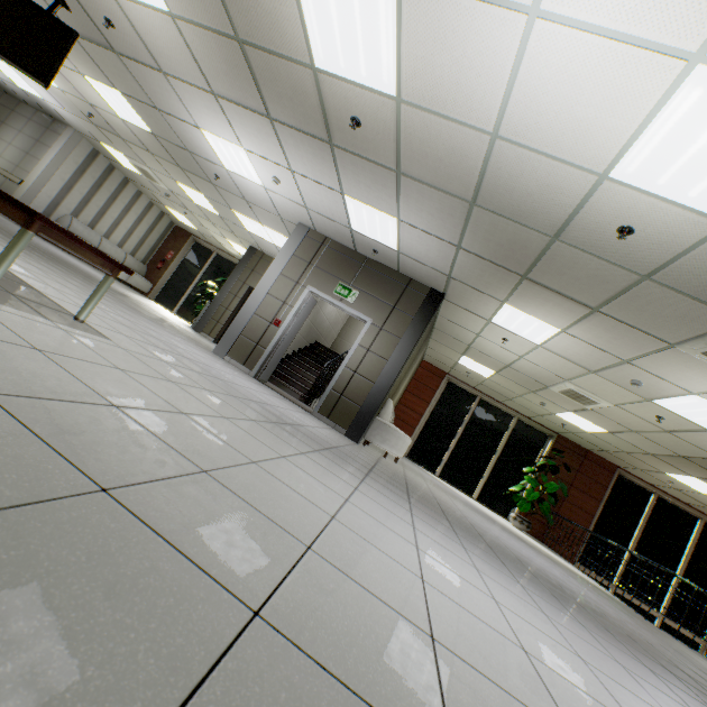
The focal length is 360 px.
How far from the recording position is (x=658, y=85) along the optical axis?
7.60 feet

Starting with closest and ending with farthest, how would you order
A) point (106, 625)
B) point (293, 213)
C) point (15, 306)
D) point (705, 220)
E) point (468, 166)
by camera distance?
1. point (106, 625)
2. point (15, 306)
3. point (705, 220)
4. point (468, 166)
5. point (293, 213)

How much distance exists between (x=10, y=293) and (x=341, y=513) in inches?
99.3

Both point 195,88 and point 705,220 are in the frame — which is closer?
point 705,220

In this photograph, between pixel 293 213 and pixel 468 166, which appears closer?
pixel 468 166

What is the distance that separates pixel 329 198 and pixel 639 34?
4465 mm

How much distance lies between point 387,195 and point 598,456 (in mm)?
11336

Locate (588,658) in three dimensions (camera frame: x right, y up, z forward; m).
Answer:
(1.33, -1.72, 2.03)

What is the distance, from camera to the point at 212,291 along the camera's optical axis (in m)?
13.6

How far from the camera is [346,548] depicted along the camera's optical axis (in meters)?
1.51

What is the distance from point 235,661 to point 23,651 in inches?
13.2

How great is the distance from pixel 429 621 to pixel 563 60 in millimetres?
3419

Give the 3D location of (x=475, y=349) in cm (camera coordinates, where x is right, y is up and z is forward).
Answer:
(301, 10, 888)

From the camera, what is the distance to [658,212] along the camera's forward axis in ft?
10.1

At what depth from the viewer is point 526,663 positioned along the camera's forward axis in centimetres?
145

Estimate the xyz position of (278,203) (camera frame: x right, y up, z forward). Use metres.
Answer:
(-1.54, 3.09, 7.38)

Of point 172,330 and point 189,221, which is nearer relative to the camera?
point 172,330

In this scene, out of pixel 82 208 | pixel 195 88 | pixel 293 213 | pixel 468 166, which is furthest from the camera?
pixel 82 208

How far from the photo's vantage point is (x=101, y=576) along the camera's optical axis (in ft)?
2.22

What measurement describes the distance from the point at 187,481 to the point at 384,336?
230 inches

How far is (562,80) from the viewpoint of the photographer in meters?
2.58

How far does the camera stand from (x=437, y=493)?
6.37 metres

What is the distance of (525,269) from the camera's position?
4.84 metres
